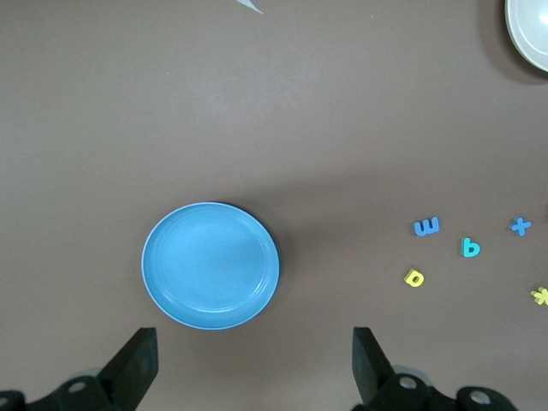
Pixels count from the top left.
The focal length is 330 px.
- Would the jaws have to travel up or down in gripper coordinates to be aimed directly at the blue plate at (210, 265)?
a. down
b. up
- a
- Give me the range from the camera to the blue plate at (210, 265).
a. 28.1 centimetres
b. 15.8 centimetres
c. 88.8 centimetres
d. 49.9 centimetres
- d
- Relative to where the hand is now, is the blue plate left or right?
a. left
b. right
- a
